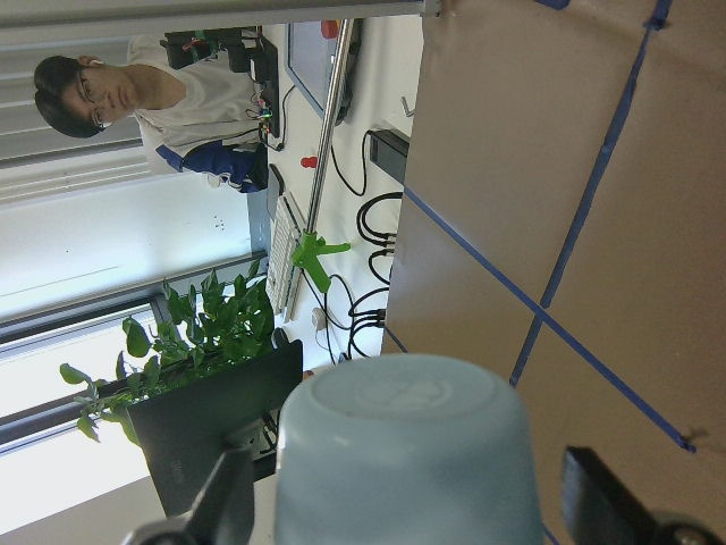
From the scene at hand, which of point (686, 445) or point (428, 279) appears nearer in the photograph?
point (686, 445)

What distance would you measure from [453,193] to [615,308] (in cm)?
21.1

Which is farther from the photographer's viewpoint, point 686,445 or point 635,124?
point 686,445

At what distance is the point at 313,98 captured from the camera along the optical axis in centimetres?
91.4

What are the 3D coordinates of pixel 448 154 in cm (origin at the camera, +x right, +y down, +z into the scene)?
(8.7, -12.3, 55.1)

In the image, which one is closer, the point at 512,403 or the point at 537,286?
the point at 512,403

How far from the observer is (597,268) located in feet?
1.39

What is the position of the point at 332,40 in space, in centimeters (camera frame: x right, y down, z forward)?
(-4.8, -34.2, 77.7)

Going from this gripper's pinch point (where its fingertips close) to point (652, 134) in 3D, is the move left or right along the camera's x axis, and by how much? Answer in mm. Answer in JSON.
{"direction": "right", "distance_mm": 181}

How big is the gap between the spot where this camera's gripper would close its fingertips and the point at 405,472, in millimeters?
55

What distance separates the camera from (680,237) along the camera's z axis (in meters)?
0.36

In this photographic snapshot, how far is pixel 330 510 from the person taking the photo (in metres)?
0.11

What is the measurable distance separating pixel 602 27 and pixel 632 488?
0.37 metres

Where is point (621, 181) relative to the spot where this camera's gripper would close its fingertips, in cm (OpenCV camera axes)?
(17.4, -12.4, 22.3)

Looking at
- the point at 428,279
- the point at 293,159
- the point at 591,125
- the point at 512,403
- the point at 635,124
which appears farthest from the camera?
the point at 293,159

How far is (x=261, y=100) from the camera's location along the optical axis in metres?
1.18

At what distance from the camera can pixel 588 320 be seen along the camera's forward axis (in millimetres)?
446

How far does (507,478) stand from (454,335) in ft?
1.73

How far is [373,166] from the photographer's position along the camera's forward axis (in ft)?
2.76

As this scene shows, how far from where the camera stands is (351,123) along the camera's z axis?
2.866 ft

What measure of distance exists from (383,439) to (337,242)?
959 millimetres

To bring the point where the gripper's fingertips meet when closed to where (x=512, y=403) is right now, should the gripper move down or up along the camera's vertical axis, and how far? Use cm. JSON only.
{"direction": "up", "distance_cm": 2.7}

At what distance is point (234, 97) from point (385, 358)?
55.32 inches

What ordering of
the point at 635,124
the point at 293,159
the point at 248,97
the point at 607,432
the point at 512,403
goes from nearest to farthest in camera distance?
the point at 512,403 → the point at 635,124 → the point at 607,432 → the point at 293,159 → the point at 248,97

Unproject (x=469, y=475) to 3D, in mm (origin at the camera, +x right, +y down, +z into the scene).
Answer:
(22, 43, 111)

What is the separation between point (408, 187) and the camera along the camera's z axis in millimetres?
634

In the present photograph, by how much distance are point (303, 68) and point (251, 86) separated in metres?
0.60
